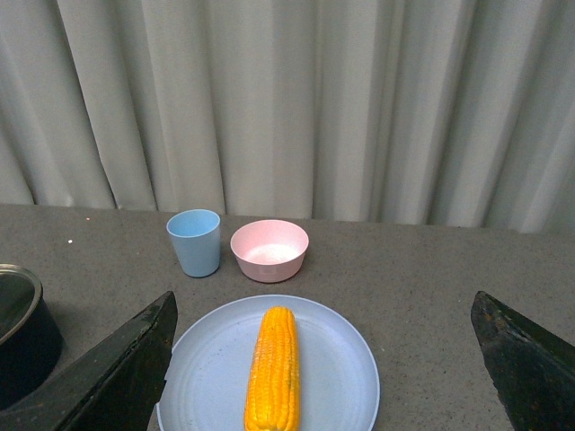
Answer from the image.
Along the gripper's forward direction, how far do the fingertips have left to the corn at (272, 400)?
A) 30.2 centimetres B) 12.0 centimetres C) 19.0 centimetres D) 7.6 centimetres
B
is the corn at (272, 400) on the gripper's right side
A) No B) Yes
A
